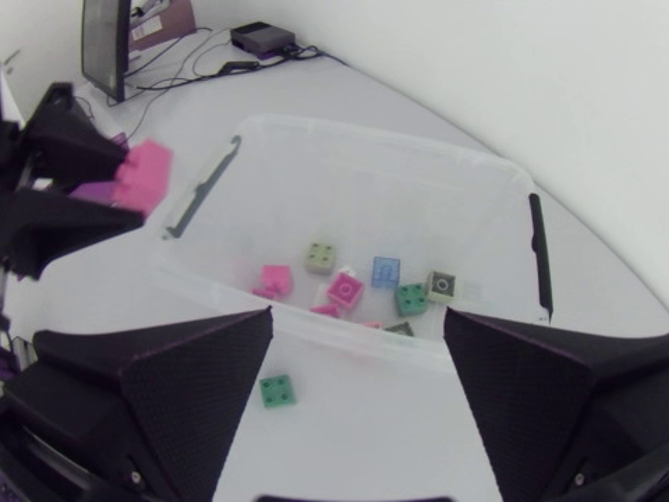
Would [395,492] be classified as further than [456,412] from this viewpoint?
No

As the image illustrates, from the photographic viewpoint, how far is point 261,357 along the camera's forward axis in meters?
0.101

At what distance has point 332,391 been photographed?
0.315m

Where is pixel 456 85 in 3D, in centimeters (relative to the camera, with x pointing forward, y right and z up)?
(51.3, 22.8, 31.5)

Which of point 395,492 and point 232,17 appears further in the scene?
point 232,17

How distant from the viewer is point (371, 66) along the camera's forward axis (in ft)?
2.175

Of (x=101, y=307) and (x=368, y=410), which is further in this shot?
(x=101, y=307)

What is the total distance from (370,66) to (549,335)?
30.12 inches

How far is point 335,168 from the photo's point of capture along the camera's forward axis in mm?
329

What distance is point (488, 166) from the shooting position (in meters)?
0.257

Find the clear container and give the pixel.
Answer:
[389,140]

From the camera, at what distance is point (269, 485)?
257 millimetres

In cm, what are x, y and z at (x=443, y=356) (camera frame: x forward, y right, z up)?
(16.8, 6.2, -6.1)

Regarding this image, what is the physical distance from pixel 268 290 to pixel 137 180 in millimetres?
242

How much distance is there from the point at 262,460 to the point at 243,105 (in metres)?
0.646

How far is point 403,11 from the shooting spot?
1.613ft

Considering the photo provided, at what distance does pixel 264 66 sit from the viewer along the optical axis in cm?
71.8

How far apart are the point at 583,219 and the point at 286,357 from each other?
0.530 m
